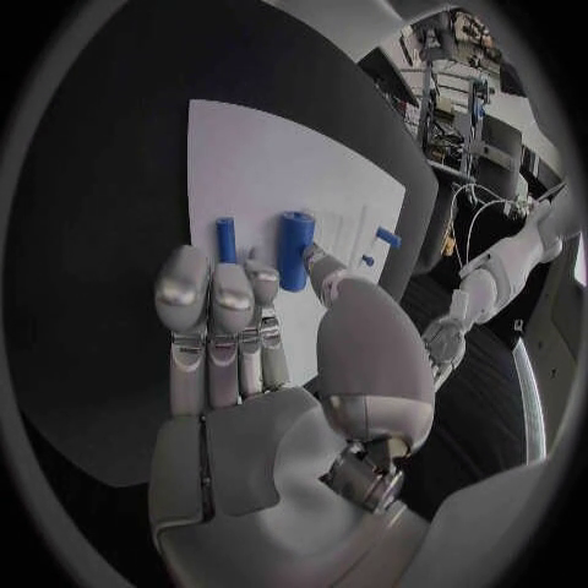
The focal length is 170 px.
From where the picture was taken, the point at [412, 310] is about one thousand three hundred forty-five millimetres away.
The board at [245, 161] sits one hundred sixteen millimetres from the camera.
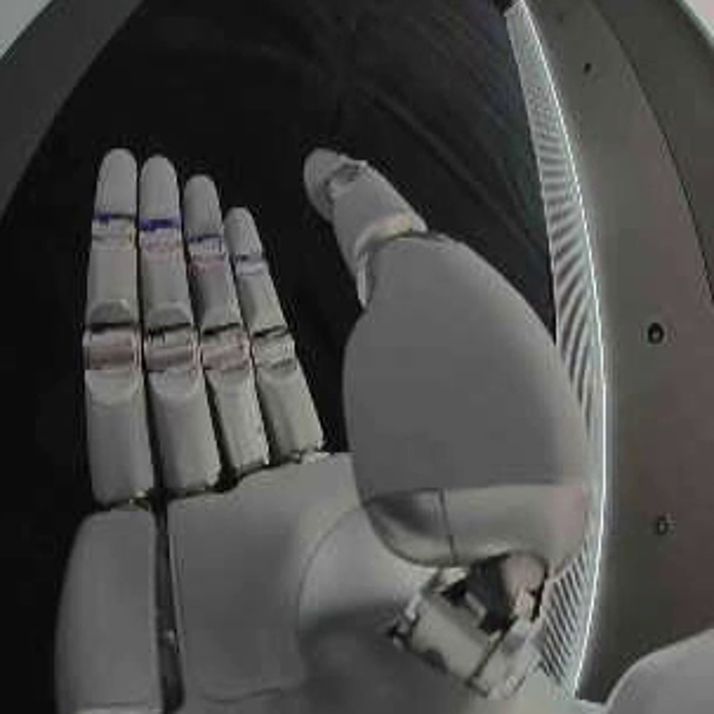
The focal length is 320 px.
From where the picture was taken, the point at [307, 57] is about six hundred fifty-seven millimetres away.
The point at [550, 293] sits one thousand four hundred eighty-six millimetres from the camera.
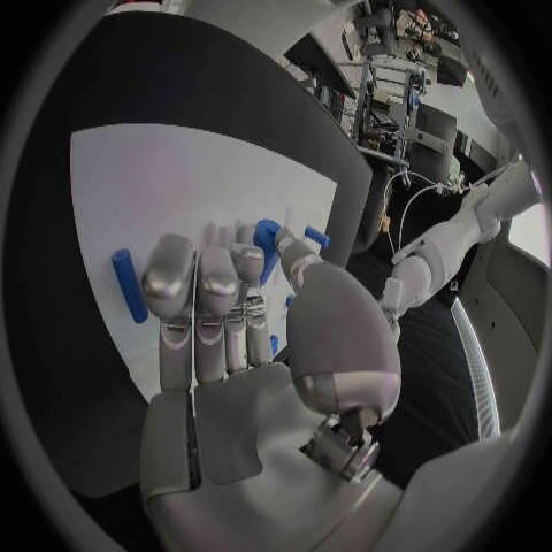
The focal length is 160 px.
From where the picture was taken, the point at [342, 238] is about four hundred sixty-three millimetres away.
The point at [343, 209] sits three hundred eighty-six millimetres from the camera.
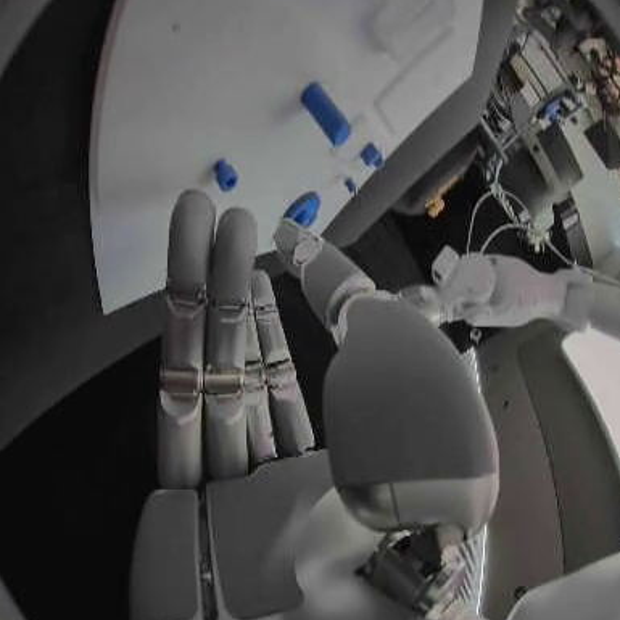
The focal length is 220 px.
From where the picture was taken, the point at [198, 158] is about one hundred fourteen millimetres away.
The point at [367, 263] sits one thousand four hundred thirty-one millimetres from the camera.
